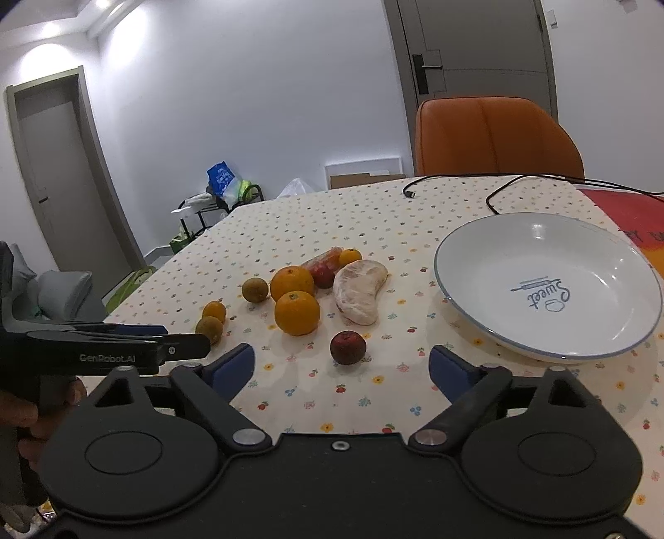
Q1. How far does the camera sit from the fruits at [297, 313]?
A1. approximately 246mm

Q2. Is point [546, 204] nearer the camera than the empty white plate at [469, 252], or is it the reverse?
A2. the empty white plate at [469, 252]

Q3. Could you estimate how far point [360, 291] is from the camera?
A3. approximately 274mm

